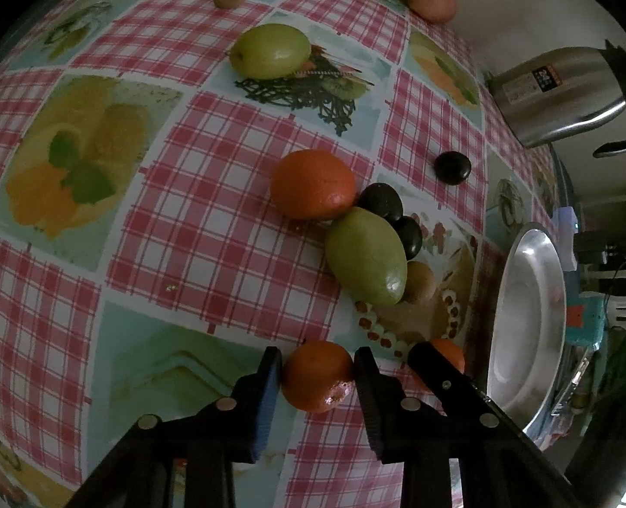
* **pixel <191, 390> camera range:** 10.9 centimeters
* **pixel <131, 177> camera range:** 11.2 centimeters
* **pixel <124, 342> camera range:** 10.1 centimeters
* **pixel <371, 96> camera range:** 17.4 centimeters
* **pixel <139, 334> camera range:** 10.5 centimeters
